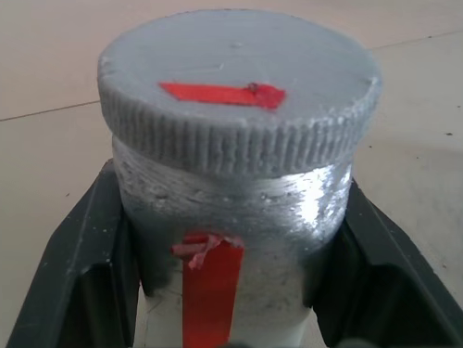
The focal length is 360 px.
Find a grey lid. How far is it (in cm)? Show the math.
Pixel: (240, 91)
Edges: (99, 89), (377, 97)
Span in the image = √((377 − 99)² + (97 − 89)²) = 278 px
Real span ≈ 4.4 cm
Distance = focal length × real span / span in the image = 360 × 4.4 / 278 = 5.7 cm
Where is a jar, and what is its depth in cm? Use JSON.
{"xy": [254, 202], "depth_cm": 5.5}
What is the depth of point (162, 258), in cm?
6.5
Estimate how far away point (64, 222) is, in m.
0.067
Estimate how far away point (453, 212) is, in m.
0.175
